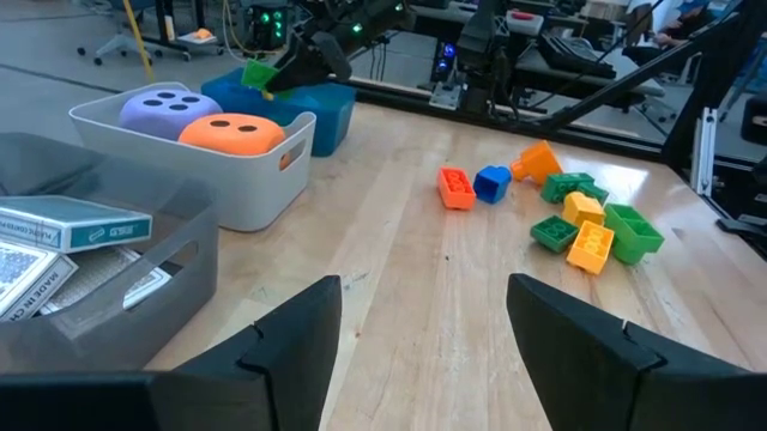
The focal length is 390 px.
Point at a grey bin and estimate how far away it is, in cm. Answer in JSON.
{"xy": [94, 337], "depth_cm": 20.0}
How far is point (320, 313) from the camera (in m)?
0.08
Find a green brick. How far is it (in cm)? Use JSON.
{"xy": [553, 232], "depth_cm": 41.0}
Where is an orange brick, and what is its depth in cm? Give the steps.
Position in the image: (590, 250)
Edge pixels: (575, 240), (608, 255)
Size in the image = √((608 − 575)² + (255 − 240)²) = 36 px
Physical size ≈ 3.4 cm
Distance = focal length × physical size / size in the image = 390 × 3.4 / 36 = 36.8 cm
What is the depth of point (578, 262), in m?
0.39
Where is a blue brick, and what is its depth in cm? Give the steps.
Position in the image: (494, 177)
Edge pixels: (492, 167), (492, 202)
Size in the image = 202 − 167 = 35 px
Physical size ≈ 4.5 cm
Distance = focal length × physical size / size in the image = 390 × 4.5 / 35 = 50.1 cm
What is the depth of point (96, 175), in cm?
31.3
